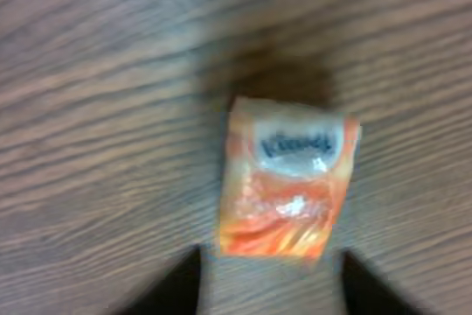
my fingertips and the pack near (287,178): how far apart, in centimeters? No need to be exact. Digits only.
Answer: 3
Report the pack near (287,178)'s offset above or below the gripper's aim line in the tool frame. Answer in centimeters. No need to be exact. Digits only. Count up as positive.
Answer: 2
